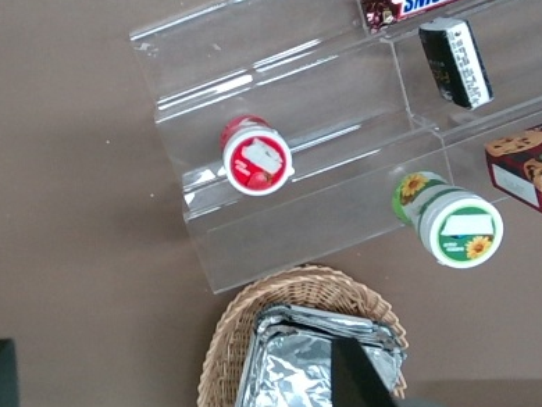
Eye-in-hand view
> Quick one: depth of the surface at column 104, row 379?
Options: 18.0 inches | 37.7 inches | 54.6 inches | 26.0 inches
26.0 inches
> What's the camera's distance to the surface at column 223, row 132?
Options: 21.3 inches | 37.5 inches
21.3 inches
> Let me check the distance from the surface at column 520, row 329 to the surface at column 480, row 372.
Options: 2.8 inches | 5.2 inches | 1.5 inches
2.8 inches
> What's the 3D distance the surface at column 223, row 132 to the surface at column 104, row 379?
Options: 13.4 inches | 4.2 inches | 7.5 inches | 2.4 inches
13.4 inches
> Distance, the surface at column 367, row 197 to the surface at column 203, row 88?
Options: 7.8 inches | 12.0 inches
7.8 inches
